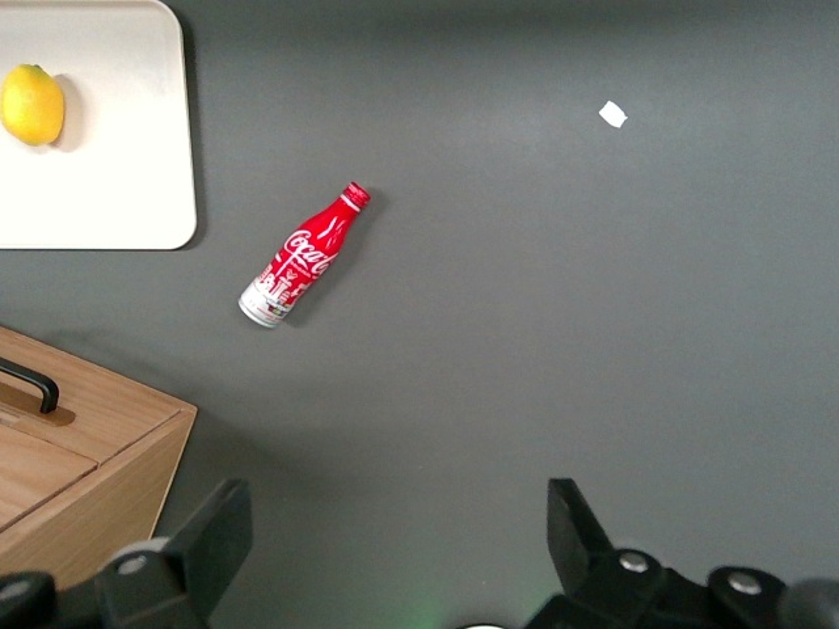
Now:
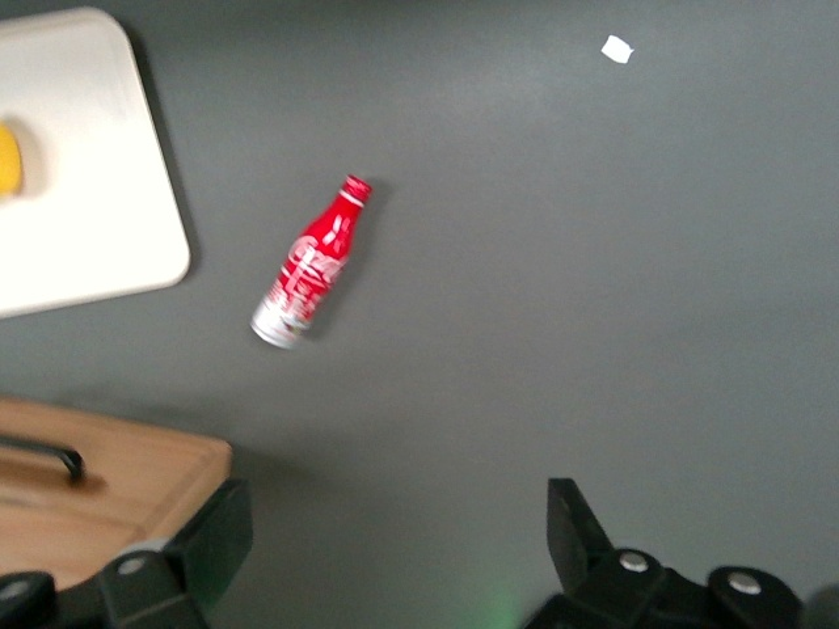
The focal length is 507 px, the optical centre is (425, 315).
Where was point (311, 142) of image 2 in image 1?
[324, 146]
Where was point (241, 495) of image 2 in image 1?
on the gripper
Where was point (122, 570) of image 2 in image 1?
on the gripper
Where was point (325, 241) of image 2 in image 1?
[319, 237]
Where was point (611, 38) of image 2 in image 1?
[609, 104]
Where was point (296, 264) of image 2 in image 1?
[290, 253]
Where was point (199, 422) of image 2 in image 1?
[173, 383]
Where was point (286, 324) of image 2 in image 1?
[269, 305]
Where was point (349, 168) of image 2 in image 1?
[354, 175]
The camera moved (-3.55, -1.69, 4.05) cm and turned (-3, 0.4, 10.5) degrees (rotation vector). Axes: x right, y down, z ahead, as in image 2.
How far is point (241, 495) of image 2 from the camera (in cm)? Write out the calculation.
Match in image 1: it moves with the camera, so can't triangulate
Depth: about 13.5 cm
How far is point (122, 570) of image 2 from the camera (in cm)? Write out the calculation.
Match in image 1: it moves with the camera, so can't triangulate
Depth: about 9.5 cm
